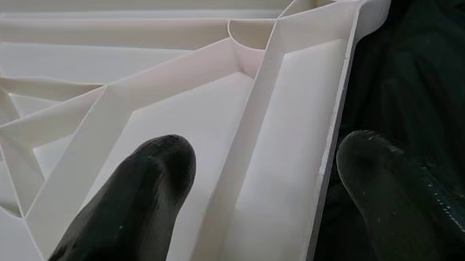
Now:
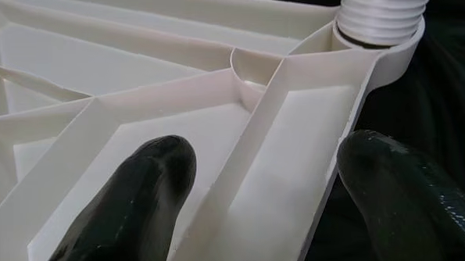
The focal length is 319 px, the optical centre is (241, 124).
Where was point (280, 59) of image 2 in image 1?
[272, 23]
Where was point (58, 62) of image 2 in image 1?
[58, 69]
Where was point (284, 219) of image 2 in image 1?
[300, 162]
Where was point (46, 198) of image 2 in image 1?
[76, 185]
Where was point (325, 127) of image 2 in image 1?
[322, 79]
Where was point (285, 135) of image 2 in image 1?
[288, 93]
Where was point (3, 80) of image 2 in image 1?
[8, 94]
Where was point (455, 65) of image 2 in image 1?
[429, 10]
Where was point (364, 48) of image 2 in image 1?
out of view
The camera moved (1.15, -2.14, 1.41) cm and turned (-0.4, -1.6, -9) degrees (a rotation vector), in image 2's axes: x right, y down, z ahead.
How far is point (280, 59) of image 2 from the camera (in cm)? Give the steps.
Same point in image 1: (272, 23)
Lens distortion: small
With the camera's turn undone = (272, 23) rotated by (0.4, 1.6, 9) degrees = (297, 27)
Shift in y = 27 − 59 = -32 px
Pixels from centre = 27 − 124 = -97 px
Depth = (focal length × move down − pixels from centre × move ahead) / shift = (319 × (-2.14) − (-97) × 1.41) / (-32) = (-682.66 − (-136.77)) / (-32) = -545.89 / (-32) = 17.1 cm
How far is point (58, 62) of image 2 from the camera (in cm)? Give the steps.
Same point in image 1: (58, 69)
Lens distortion: small
With the camera's turn undone = (58, 69) rotated by (0.4, 1.6, 9) degrees = (80, 41)
Shift in x = 80 − 58 = 22 px
Pixels from centre = 80 − 241 = -161 px
Depth = (focal length × move right − pixels from centre × move ahead) / shift = (319 × 1.15 − (-161) × 1.41) / 22 = (366.85 − (-227.01)) / 22 = 593.86 / 22 = 27.0 cm
